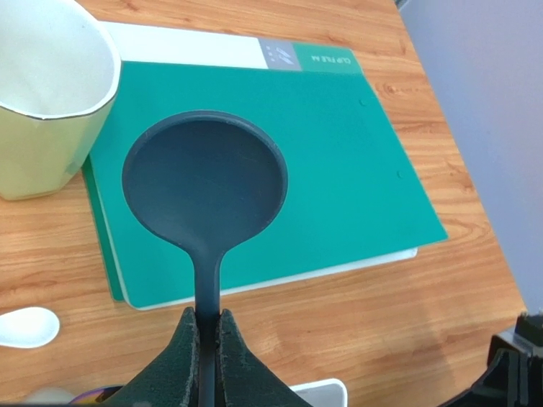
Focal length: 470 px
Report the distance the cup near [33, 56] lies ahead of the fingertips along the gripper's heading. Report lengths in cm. 18.9
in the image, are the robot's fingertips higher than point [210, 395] yes
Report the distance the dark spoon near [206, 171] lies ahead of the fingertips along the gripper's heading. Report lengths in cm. 1.8
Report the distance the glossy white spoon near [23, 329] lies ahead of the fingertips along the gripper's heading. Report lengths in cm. 6.7
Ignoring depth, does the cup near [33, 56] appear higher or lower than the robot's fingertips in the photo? higher
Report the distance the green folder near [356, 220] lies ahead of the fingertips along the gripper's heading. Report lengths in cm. 21.2
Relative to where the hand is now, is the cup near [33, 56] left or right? left
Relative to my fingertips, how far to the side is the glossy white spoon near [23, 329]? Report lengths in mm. 113 to the left
